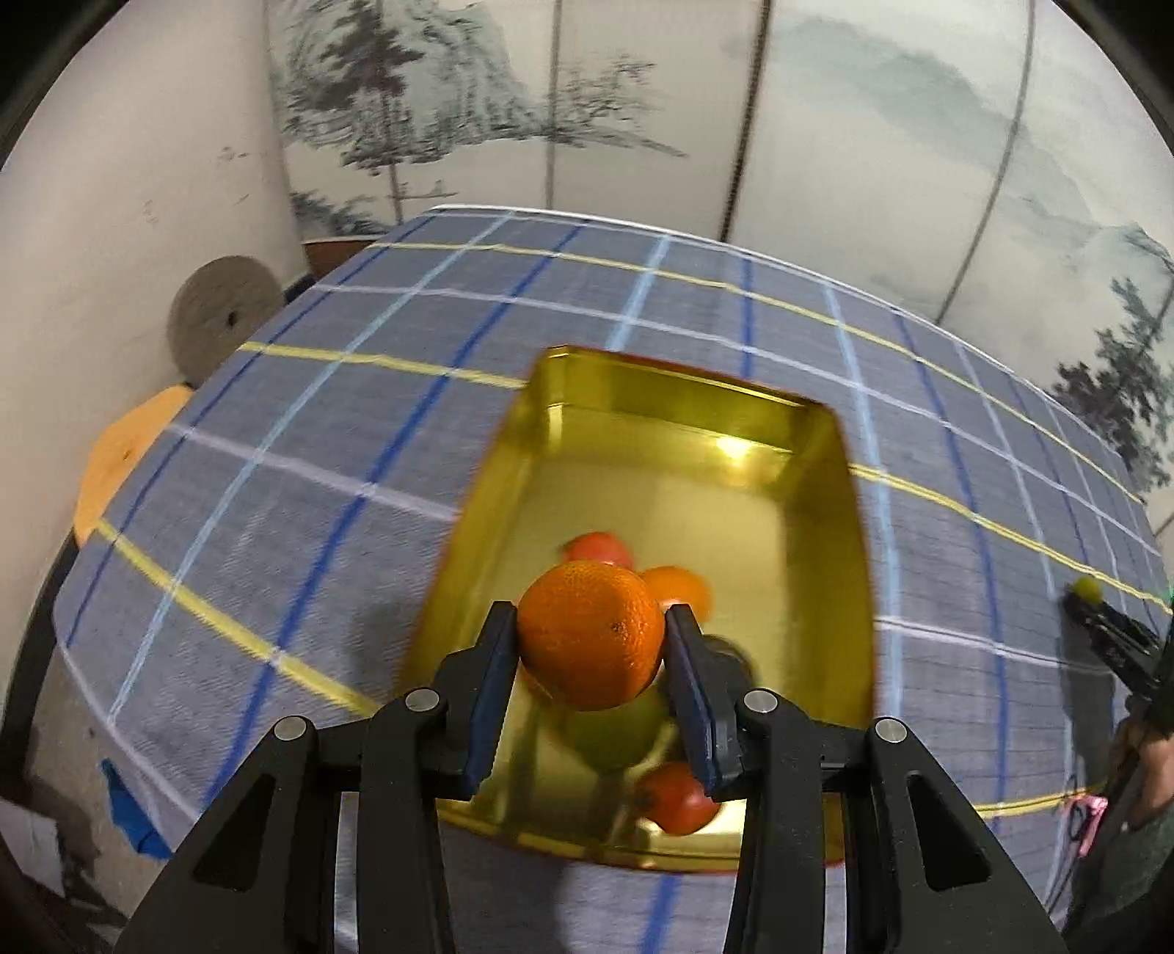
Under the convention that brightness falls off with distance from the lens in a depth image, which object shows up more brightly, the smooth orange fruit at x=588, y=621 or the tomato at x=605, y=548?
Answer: the smooth orange fruit
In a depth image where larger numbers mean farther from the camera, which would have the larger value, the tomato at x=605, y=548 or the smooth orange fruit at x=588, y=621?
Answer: the tomato
